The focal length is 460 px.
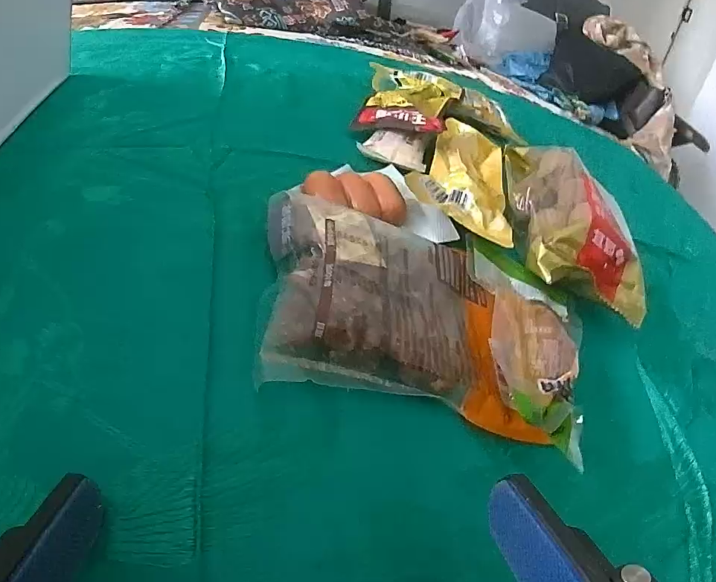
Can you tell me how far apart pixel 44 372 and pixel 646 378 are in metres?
0.288

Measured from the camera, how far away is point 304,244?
180mm

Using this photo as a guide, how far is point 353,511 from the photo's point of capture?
0.125 meters

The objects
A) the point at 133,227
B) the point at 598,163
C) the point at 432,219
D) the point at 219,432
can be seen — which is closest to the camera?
the point at 219,432

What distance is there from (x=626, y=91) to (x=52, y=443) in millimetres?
1676

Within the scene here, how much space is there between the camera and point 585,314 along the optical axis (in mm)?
243

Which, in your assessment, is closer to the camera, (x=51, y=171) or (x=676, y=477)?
(x=676, y=477)

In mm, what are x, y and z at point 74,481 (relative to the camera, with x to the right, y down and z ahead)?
(-69, 46, 90)

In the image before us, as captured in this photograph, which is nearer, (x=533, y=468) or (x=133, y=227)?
(x=533, y=468)

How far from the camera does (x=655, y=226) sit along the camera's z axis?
1.425ft

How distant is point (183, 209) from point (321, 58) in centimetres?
35.9

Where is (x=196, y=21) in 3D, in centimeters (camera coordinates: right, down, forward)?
(-31.7, -58.8, 81.5)

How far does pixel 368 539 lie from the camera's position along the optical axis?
120 mm

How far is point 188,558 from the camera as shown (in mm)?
100

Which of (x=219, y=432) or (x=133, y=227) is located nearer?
(x=219, y=432)

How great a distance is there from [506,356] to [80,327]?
0.507ft

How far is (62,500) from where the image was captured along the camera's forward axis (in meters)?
0.081

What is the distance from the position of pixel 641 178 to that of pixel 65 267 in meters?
0.725

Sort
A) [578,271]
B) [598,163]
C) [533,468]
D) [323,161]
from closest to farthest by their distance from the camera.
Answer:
[533,468]
[578,271]
[323,161]
[598,163]

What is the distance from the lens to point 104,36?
41.5 cm

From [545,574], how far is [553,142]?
0.537 meters

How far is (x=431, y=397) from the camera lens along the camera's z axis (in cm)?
16.5

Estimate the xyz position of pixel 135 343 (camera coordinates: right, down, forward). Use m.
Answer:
(-0.076, 0.017, 0.145)
